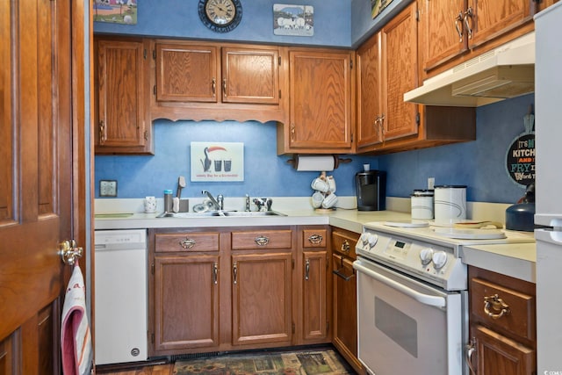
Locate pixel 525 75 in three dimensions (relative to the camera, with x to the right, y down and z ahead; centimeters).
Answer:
(90, -41, 149)

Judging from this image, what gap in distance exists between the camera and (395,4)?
229cm

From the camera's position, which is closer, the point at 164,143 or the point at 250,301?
the point at 250,301

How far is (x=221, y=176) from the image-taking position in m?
3.08

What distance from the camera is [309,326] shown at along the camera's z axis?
2611 millimetres

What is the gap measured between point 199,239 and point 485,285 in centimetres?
167

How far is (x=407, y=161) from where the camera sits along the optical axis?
9.22 ft

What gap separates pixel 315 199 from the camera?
313 centimetres

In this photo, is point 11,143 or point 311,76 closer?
point 11,143

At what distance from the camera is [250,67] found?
2.85 m

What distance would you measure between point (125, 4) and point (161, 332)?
211 centimetres

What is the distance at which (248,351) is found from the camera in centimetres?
261

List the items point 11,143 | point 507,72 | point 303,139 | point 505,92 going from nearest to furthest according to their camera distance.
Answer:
point 11,143
point 507,72
point 505,92
point 303,139

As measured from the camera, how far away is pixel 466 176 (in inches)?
86.6

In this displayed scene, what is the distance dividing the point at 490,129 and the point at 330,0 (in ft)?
5.18

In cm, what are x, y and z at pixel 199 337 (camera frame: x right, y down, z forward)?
(-50, 93, 249)

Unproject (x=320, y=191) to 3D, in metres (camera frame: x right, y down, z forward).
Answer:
(0.31, 0.03, 3.13)

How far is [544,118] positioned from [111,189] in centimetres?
274

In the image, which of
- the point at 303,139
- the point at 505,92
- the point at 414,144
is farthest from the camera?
the point at 303,139

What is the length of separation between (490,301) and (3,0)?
1479 mm

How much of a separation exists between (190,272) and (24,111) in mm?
1647

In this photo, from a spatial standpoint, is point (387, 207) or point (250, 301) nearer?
point (250, 301)

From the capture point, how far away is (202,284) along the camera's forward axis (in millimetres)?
2480
